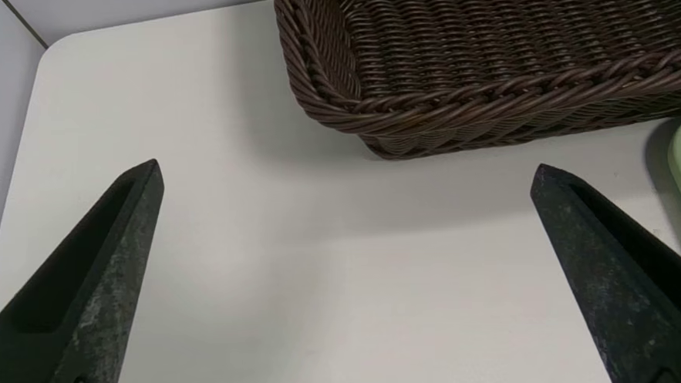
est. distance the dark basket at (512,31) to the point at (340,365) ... 24.6 cm
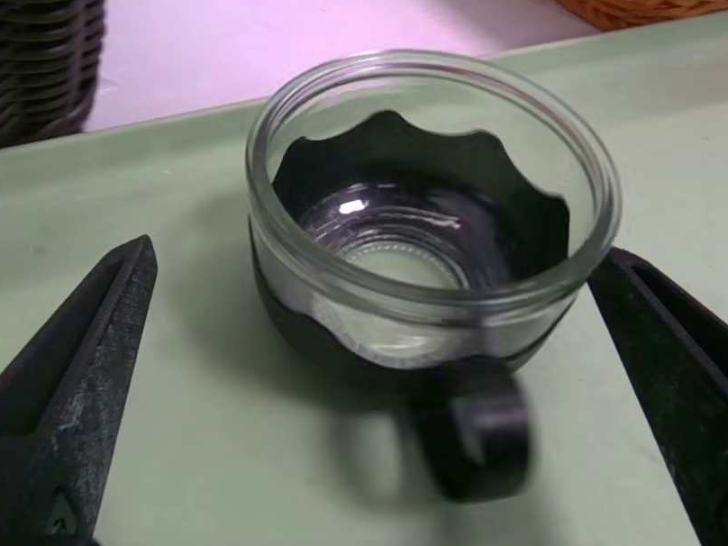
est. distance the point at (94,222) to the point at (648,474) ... 15.9 cm
